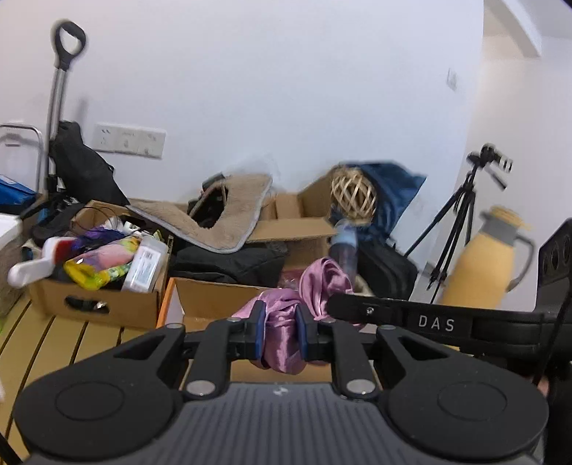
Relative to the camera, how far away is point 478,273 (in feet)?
1.406

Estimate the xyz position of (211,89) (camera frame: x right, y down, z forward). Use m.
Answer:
(-0.235, -0.454, 0.763)

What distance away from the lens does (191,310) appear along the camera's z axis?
376mm

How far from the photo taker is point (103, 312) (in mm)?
302

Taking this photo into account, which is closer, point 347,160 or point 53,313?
point 53,313

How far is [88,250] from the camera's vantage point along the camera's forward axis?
0.345 meters

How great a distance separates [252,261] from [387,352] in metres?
0.393

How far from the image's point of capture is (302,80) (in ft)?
2.740

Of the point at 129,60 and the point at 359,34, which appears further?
the point at 359,34

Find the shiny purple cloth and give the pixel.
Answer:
(284, 342)

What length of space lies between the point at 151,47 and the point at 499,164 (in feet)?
4.611

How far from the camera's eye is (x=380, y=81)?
35.94 inches

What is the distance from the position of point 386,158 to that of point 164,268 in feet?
3.161

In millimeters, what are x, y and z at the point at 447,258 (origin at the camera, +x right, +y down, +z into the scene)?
(719, 109, 1064)

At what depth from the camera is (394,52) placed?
0.878 metres

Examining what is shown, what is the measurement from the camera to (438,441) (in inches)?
1.41

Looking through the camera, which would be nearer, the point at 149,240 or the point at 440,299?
the point at 149,240

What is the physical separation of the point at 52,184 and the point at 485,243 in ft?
3.268
